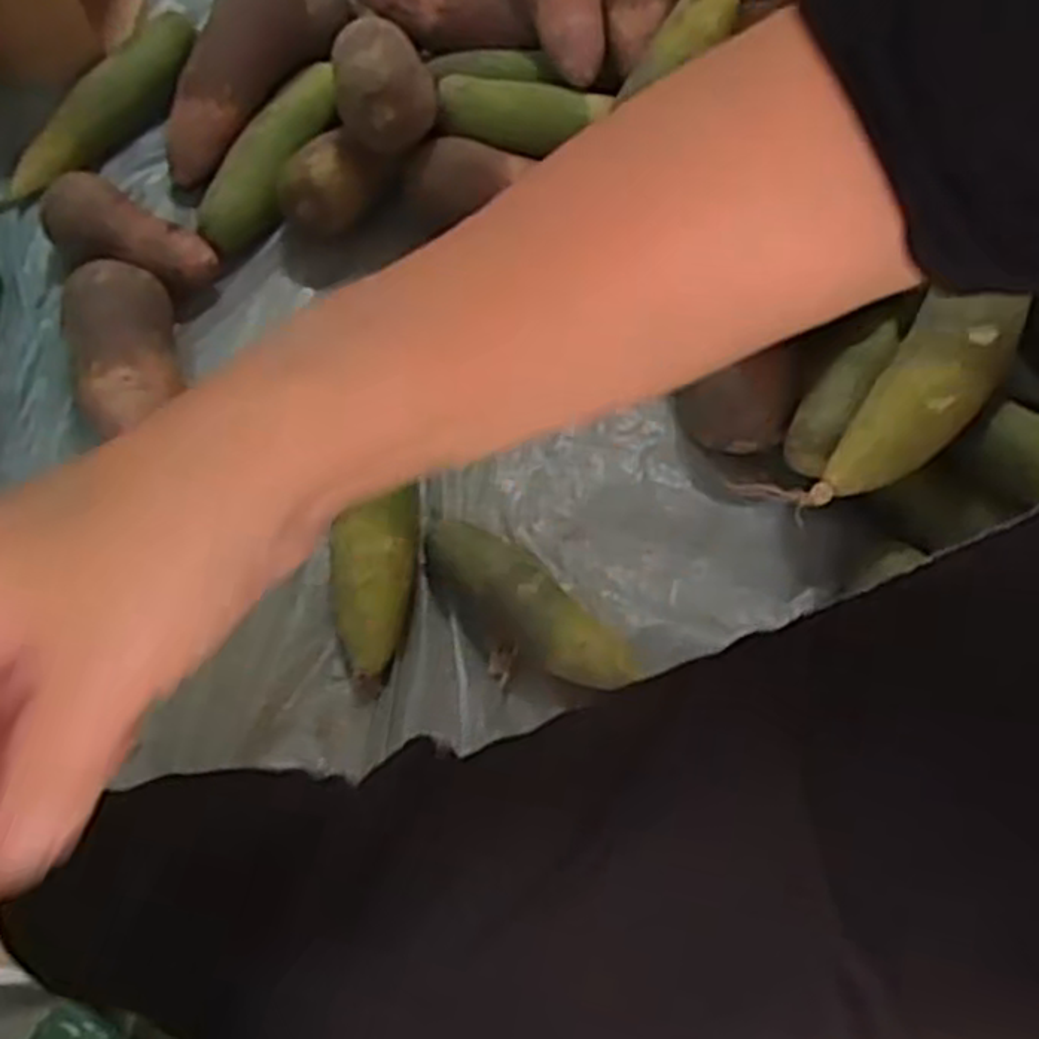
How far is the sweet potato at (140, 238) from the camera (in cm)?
77.8
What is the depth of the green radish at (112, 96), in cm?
83.8
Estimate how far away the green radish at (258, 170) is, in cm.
80.6
